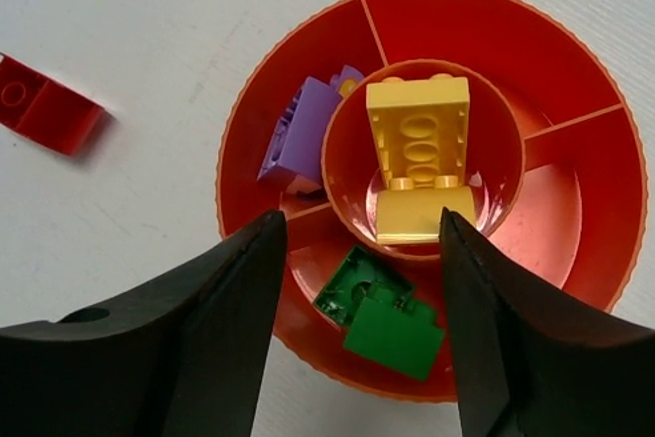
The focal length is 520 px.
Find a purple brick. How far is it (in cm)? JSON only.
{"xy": [293, 157], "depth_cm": 16.9}
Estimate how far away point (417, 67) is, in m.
0.167
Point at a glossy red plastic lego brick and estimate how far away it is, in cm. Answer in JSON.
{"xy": [20, 97], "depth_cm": 26.7}
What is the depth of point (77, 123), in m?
0.275
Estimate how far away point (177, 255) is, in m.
0.279
